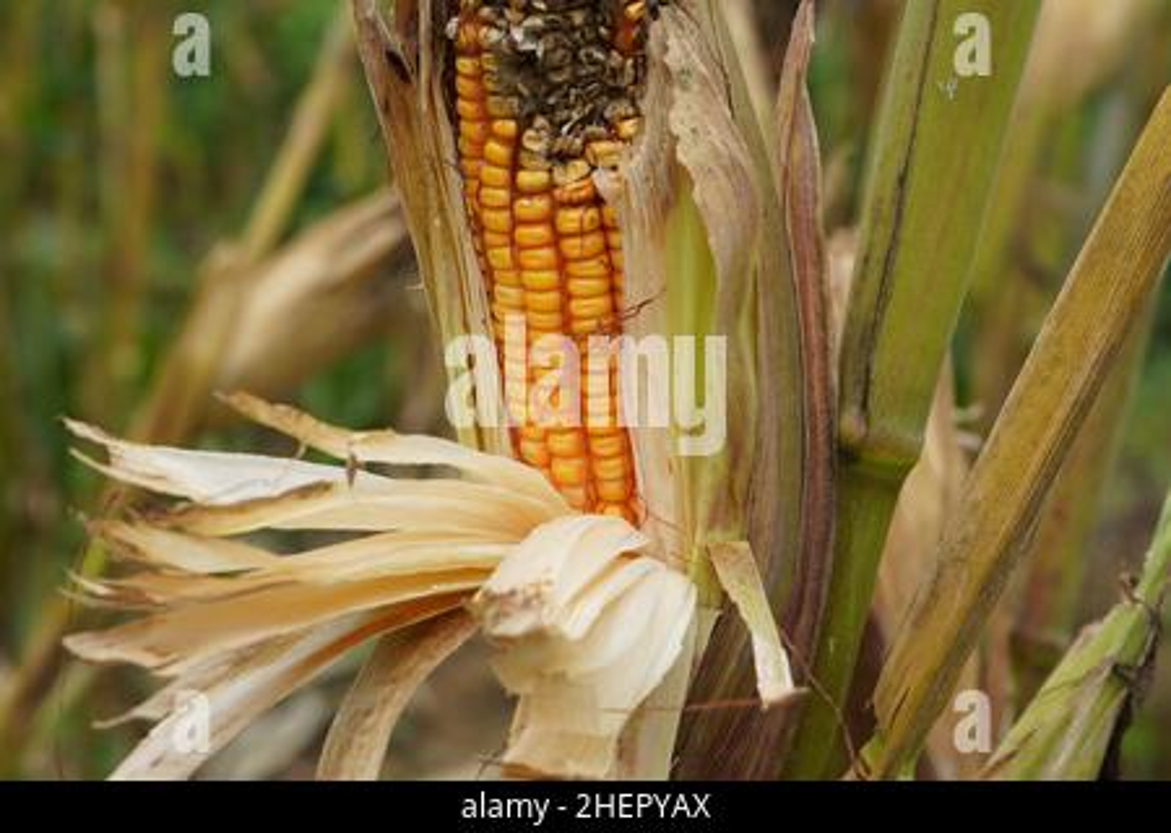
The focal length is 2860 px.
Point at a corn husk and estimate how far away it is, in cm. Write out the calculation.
Location: (376, 592)
Edges: (79, 576), (688, 623)
Size in the image = sqrt((688 - 79)^2 + (623 - 576)^2) = 611 px
Real size ≈ 15.8 cm
Depth = focal length * real size / size in the image = 2860 * 15.8 / 611 = 74.0 cm
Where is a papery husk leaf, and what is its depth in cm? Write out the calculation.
Location: (402, 451)
Edges: (225, 399), (568, 506)
Size in the image = sqrt((568 - 225)^2 + (506 - 399)^2) = 359 px
Real size ≈ 9.4 cm
Depth = focal length * real size / size in the image = 2860 * 9.4 / 359 = 74.9 cm
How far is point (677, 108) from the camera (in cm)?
71.5
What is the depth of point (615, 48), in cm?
73.3
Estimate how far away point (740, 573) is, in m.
0.726
